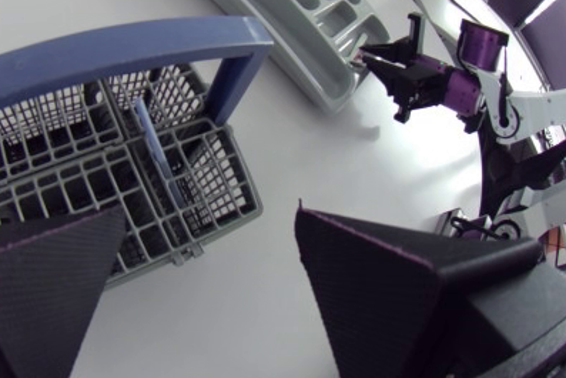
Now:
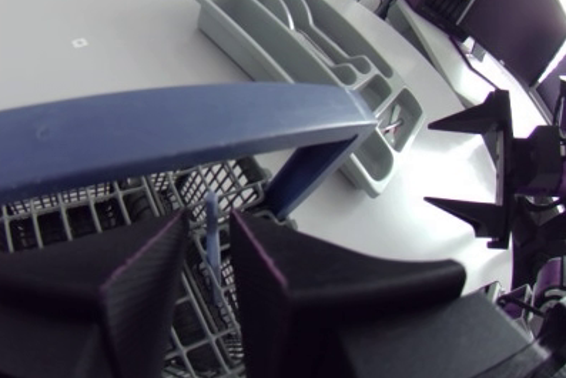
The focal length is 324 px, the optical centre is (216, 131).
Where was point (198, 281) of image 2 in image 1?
[147, 175]
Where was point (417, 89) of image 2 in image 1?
[386, 16]
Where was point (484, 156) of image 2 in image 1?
hidden
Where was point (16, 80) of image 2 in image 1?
[1, 26]
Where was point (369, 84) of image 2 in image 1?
[335, 10]
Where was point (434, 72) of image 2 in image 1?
[411, 2]
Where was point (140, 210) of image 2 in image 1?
[106, 122]
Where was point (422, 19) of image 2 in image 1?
out of view
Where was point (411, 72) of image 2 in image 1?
[384, 0]
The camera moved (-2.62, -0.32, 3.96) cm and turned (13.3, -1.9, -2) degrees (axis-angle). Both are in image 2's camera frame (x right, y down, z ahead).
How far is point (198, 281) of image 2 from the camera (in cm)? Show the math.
In image 1: (147, 175)
Lens distortion: too large to triangulate
Depth ≈ 13.6 cm
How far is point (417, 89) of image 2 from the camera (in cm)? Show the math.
In image 1: (386, 16)
Lens distortion: too large to triangulate
Depth ≈ 61.5 cm
